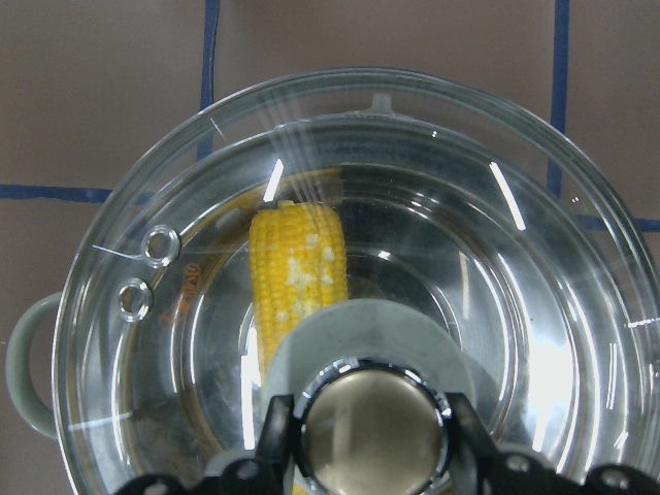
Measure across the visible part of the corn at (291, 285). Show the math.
Physical size ≈ 4.6 cm
Edge pixels: (252, 288), (345, 281)
Size in pixels = √((345 - 252)² + (288 - 281)²) = 93 px
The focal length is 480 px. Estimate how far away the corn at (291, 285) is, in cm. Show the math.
Distance = focal length · physical size / size in pixels = 480 · 4.6 / 93 = 23.7 cm
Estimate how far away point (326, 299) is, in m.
0.231
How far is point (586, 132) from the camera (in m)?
0.324
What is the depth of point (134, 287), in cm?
20.2
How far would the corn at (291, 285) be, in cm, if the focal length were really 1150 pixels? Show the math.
Distance = focal length · physical size / size in pixels = 1150 · 4.6 / 93 = 56.9 cm
